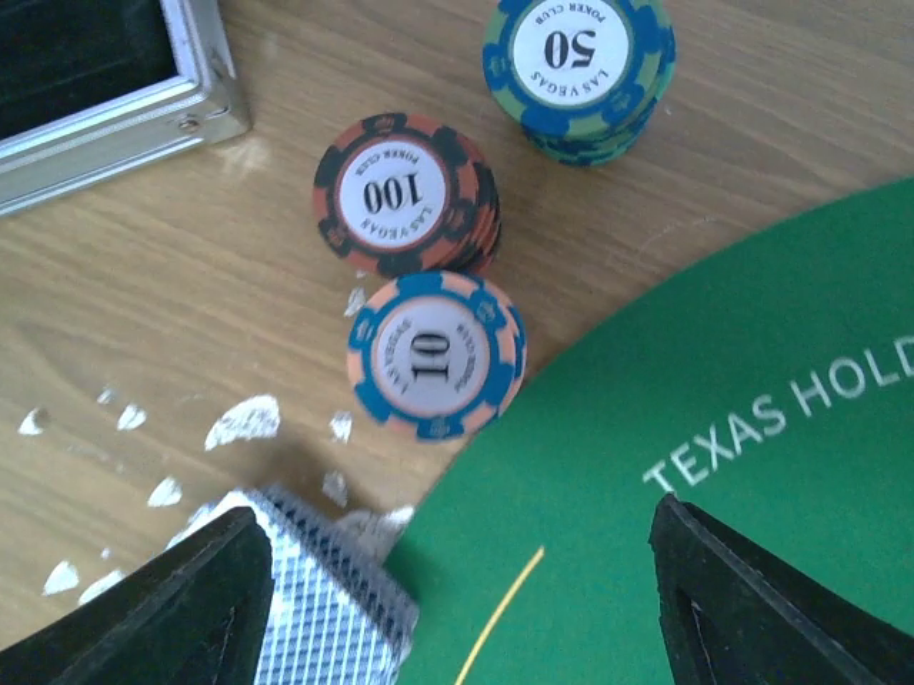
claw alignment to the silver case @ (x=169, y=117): 8.3 cm left, 6.0 cm up
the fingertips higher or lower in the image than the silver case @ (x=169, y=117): lower
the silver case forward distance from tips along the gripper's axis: 9.9 cm
